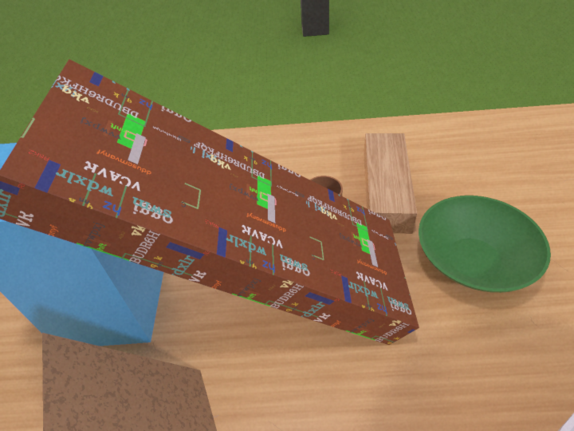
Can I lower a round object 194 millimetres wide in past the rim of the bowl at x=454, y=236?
No
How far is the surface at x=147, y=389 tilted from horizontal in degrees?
59°
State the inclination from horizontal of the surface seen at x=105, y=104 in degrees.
39°
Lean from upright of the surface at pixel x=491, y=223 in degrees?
50°
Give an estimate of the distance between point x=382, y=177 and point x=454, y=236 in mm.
81 millimetres
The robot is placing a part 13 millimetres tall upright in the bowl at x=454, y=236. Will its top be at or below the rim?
Yes
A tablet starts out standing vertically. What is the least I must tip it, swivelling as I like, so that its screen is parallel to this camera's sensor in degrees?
47°
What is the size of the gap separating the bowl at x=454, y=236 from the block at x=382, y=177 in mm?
6 millimetres
